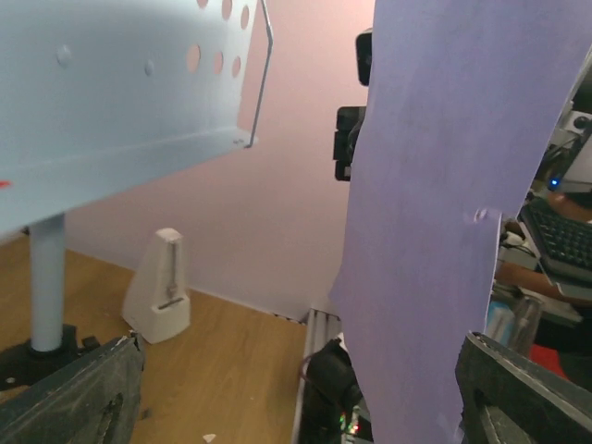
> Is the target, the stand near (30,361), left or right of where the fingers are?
Left.
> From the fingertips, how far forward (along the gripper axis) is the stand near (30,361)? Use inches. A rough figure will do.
5 in.
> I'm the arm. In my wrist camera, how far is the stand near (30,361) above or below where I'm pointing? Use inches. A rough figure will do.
Down 5 in.
